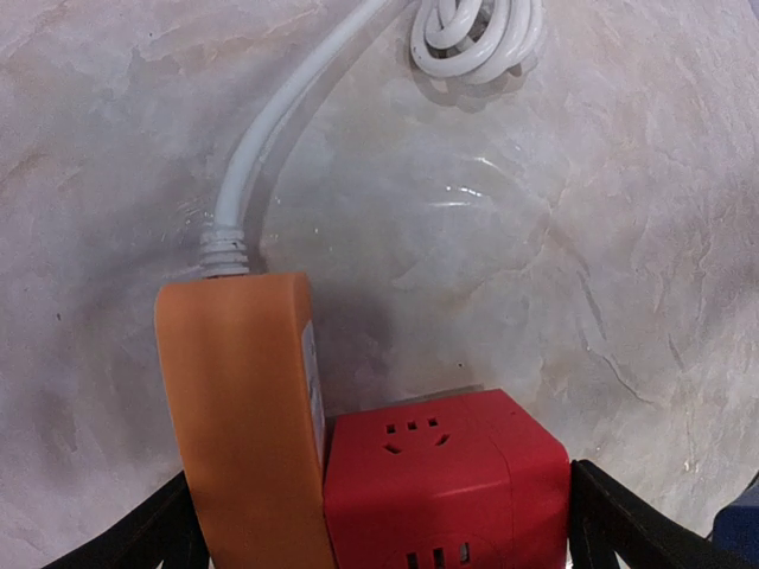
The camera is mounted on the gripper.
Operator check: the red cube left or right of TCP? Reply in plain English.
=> In this image, the red cube sits on the gripper's right.
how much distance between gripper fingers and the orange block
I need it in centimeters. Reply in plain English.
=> Measured at the fingertips, my distance to the orange block is 5.3 centimetres.
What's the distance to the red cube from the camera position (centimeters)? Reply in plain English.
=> In camera coordinates, the red cube has a depth of 8.6 centimetres.
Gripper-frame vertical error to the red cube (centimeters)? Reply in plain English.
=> The TCP, moving up or down in the tool frame to center on the red cube, needs to go 1.0 centimetres up.
